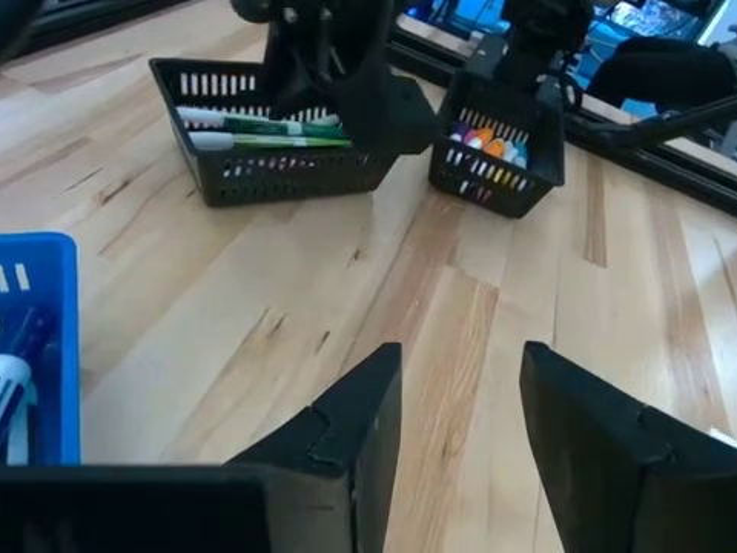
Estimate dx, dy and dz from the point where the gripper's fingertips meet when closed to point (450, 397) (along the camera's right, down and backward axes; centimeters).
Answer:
(2.6, 4.8, -17.1)

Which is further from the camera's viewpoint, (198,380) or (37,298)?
(198,380)

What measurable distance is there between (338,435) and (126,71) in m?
0.452

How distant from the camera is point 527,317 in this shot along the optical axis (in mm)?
339

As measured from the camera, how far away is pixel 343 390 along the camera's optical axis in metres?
0.081

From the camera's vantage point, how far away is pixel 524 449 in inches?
10.44

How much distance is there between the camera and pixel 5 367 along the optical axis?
7.97 inches

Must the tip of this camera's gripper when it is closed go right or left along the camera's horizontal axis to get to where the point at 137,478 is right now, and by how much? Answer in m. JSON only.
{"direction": "left", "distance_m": 0.038}

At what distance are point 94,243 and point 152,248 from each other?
3.0 centimetres

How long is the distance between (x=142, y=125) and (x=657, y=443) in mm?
406

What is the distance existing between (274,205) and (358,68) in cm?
12.0

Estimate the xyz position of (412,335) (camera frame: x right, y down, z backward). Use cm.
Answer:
(2.7, 3.6, -30.4)

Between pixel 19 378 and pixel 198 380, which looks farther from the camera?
pixel 198 380

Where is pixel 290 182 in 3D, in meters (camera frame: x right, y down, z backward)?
(-0.051, -0.064, -0.345)

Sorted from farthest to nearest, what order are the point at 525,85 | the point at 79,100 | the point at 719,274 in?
the point at 525,85 > the point at 719,274 > the point at 79,100

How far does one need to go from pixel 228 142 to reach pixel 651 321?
1.113ft

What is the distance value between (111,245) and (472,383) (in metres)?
0.223

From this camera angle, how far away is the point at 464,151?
381mm

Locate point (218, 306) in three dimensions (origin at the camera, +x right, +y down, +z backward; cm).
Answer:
(-8.2, 1.7, -28.7)

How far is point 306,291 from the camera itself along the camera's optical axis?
31.0 centimetres

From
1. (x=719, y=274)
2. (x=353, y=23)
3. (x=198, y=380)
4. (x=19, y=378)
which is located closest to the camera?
(x=19, y=378)

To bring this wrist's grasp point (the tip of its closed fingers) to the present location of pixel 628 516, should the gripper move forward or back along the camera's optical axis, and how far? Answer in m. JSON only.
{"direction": "back", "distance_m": 0.048}

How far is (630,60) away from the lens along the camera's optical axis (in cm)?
173.9

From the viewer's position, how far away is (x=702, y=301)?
0.404 meters

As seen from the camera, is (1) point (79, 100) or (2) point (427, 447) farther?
(1) point (79, 100)

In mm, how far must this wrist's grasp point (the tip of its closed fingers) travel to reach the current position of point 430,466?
159

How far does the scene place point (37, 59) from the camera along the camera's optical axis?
409mm
